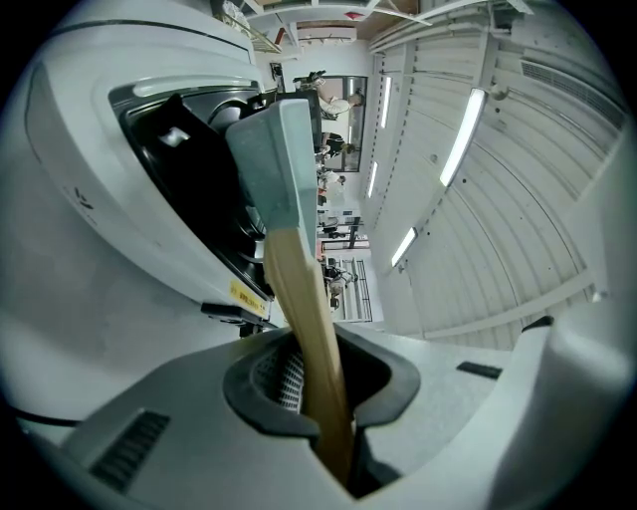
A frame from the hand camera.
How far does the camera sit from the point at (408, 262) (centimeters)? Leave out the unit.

317.0

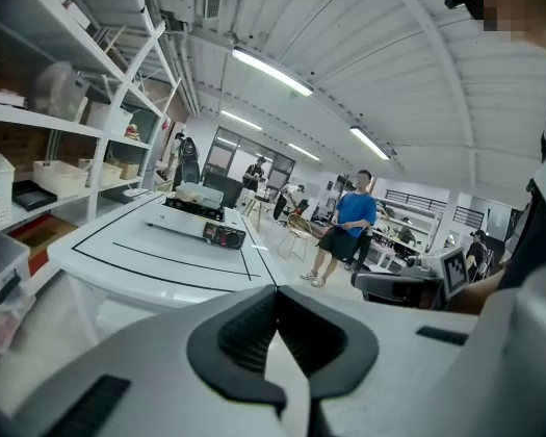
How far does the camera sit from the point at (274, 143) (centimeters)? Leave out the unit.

455.2

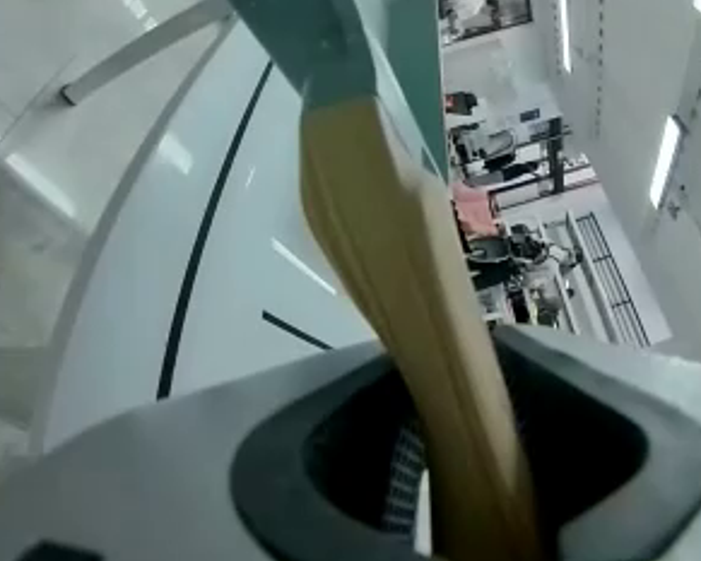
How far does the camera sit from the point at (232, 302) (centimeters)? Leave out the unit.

25.9

